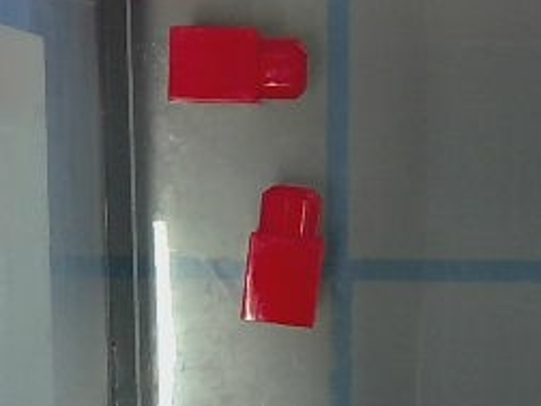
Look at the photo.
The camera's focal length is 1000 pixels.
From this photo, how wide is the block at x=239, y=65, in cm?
3.2 centimeters
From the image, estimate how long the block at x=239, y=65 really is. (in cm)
5.7 centimeters
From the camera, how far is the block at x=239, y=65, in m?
0.410 meters
